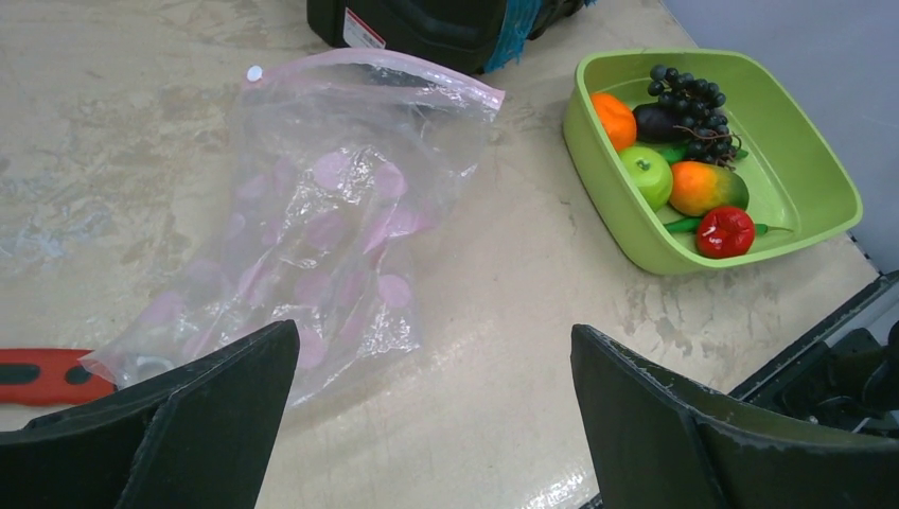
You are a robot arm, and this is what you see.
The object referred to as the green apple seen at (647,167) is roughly 6 centimetres long.
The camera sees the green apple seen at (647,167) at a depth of 46 centimetres.
